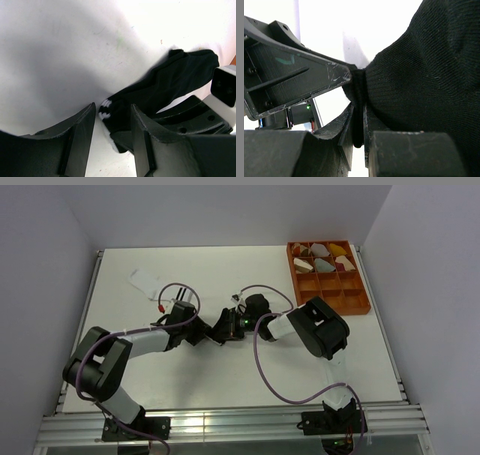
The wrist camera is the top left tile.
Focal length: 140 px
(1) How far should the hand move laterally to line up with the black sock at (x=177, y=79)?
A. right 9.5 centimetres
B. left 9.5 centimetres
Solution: A.
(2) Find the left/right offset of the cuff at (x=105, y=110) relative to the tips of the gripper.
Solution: left 0.7 centimetres
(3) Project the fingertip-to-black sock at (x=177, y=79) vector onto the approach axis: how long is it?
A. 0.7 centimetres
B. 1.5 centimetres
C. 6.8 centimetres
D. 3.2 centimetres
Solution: C.
